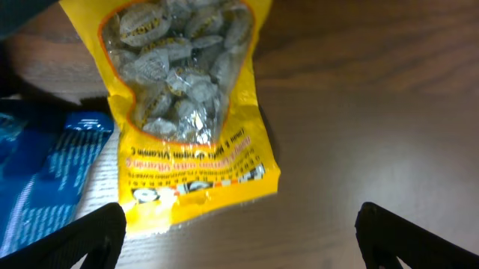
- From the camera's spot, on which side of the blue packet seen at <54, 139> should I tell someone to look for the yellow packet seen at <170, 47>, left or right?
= right
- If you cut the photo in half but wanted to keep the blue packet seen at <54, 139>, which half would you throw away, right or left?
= right
